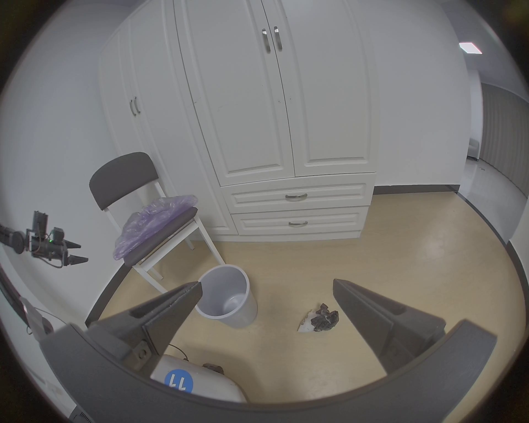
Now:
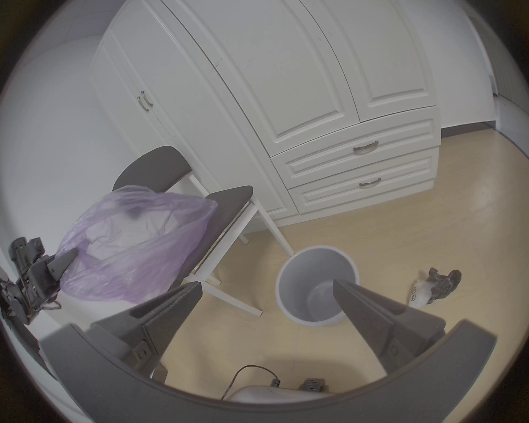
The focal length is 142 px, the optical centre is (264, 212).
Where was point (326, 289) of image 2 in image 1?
[240, 299]
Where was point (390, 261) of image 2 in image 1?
[296, 290]
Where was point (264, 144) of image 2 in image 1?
[217, 175]
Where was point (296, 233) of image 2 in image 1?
[233, 250]
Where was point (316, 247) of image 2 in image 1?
[230, 265]
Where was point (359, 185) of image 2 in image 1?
[289, 224]
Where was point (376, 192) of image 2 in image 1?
[303, 231]
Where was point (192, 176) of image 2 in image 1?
[157, 183]
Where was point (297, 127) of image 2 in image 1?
[244, 169]
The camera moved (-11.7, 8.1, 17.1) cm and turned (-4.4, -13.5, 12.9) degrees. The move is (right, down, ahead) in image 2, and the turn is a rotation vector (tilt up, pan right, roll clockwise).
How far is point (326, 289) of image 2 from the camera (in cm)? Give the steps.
Match in image 1: (240, 299)
Lens distortion: too large to triangulate
Estimated depth ≈ 49.7 cm
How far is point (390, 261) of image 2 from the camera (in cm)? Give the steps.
Match in image 1: (296, 290)
Lens distortion: too large to triangulate
Estimated depth ≈ 43.0 cm
